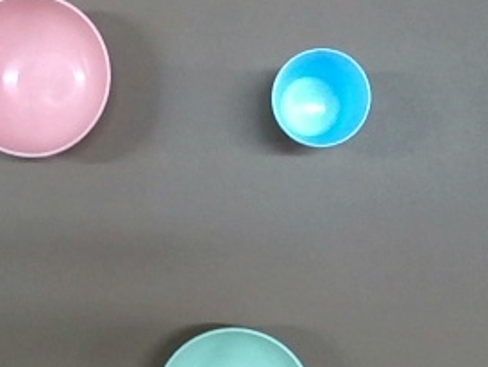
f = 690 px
Could a parallel gripper set to 20 centimetres close around the blue bowl located at [320, 92]? (yes/no)
Answer: yes
